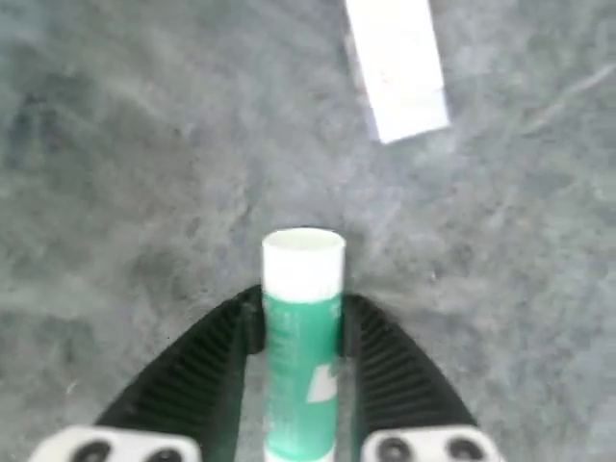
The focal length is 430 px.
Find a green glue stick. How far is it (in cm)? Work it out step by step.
Position in the image: (303, 254)
Edges: (265, 343), (336, 346)
Apparent size = √((336 − 265)² + (346 − 343)²) = 71 px
True size ≈ 1.9 cm
Depth = focal length × true size / apparent size = 430 × 1.9 / 71 = 11.5 cm
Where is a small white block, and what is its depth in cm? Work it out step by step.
Position in the image: (397, 67)
Edges: (358, 73), (439, 58)
Apparent size = √((439 − 358)² + (73 − 58)²) = 82 px
True size ≈ 2.0 cm
Depth = focal length × true size / apparent size = 430 × 2.0 / 82 = 10.5 cm
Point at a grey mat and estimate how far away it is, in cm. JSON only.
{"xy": [116, 144], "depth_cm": 10.8}
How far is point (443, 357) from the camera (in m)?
0.129
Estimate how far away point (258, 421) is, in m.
0.134
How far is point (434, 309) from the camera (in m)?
0.124
